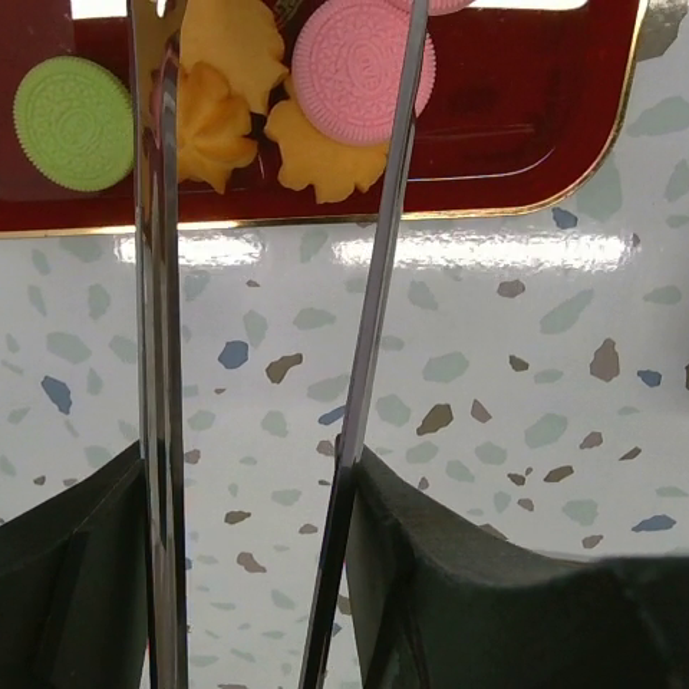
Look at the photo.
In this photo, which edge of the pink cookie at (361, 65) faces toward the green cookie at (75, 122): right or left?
left
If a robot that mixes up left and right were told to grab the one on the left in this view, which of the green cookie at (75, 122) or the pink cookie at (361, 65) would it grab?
the pink cookie
